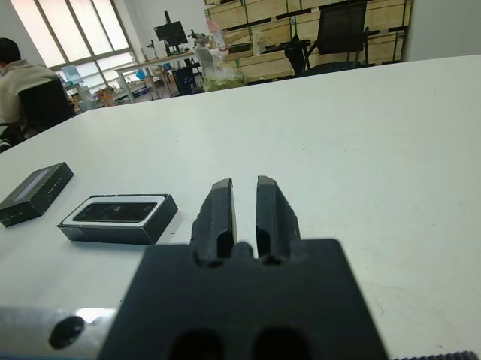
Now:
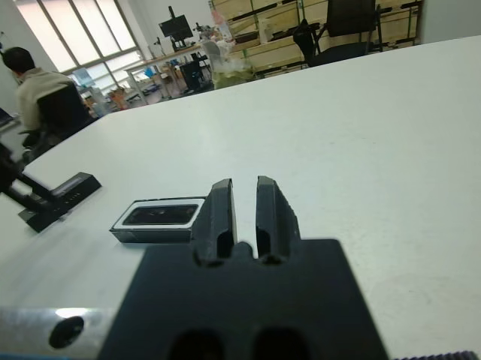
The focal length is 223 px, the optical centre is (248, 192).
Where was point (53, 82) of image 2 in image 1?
[37, 75]
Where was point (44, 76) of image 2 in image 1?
[28, 69]
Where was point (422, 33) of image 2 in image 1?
[407, 55]
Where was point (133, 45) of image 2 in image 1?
[126, 46]
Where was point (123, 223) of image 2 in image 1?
[74, 218]
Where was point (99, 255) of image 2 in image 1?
[45, 253]
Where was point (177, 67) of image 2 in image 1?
[170, 71]
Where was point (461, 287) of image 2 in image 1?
[421, 300]
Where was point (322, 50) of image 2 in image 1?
[311, 66]
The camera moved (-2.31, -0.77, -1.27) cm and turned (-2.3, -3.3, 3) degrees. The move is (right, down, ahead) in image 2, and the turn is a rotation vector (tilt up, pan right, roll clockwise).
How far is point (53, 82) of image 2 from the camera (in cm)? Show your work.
Same point in image 1: (37, 75)
Lens distortion: too large to triangulate
Depth ~ 175.3 cm
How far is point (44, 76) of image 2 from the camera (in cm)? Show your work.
Same point in image 1: (28, 69)
Lens distortion: too large to triangulate
Depth ~ 170.5 cm
